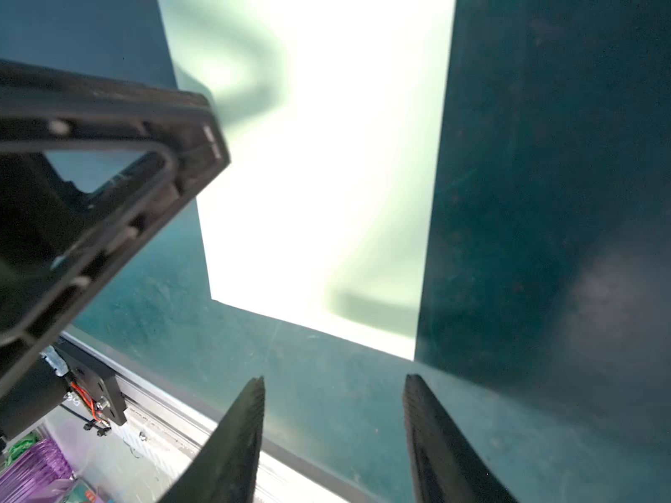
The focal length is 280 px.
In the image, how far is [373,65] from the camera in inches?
2.98

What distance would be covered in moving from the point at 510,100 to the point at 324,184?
0.182 feet

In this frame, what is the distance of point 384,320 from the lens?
0.358ft

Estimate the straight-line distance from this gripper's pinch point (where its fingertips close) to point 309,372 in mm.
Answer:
47

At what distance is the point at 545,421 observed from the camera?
3.86 inches

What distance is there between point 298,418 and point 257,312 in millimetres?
65

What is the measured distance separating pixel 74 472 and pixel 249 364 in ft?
2.437

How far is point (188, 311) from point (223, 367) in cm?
3.9

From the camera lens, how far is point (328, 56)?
0.079 meters

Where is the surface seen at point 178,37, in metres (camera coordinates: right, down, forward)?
(-0.058, -0.073, 0.097)

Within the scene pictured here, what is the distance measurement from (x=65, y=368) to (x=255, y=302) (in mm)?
297

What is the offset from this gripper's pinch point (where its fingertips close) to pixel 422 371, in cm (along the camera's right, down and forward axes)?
(3.7, -0.2, 1.4)

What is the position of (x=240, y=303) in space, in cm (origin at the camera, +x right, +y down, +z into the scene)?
(-4.9, 2.4, 14.3)

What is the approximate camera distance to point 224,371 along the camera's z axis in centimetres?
17.8

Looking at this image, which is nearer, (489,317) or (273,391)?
(489,317)

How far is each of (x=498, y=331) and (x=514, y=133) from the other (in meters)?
0.056

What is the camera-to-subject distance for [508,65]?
65 mm

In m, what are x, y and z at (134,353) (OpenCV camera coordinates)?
(-0.165, 0.078, 0.231)

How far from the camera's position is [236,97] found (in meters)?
0.097

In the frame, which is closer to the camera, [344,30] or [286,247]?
[344,30]

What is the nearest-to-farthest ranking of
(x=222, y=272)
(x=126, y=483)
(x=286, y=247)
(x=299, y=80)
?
1. (x=299, y=80)
2. (x=286, y=247)
3. (x=222, y=272)
4. (x=126, y=483)

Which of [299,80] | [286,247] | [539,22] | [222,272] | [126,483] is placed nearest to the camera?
[539,22]

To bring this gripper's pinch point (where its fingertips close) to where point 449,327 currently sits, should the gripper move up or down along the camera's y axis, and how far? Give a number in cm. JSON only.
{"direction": "up", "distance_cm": 2.1}

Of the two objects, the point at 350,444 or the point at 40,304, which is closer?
the point at 40,304

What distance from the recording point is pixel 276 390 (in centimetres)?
16.1

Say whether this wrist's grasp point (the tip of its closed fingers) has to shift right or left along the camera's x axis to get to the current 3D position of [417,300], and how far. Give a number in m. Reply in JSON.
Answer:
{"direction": "right", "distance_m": 0.032}

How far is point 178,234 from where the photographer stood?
144 mm
